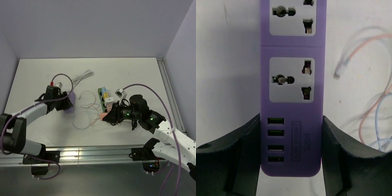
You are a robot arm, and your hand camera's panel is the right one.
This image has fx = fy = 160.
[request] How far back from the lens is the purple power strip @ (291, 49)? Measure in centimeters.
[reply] About 11.4 centimeters
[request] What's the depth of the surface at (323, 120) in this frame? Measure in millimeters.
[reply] About 126 millimeters
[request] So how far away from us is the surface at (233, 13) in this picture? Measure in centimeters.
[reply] About 13.5 centimeters
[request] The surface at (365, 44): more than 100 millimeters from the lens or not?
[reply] Yes
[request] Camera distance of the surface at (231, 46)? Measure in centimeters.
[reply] About 14.2 centimeters
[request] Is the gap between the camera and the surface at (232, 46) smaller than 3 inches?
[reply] No
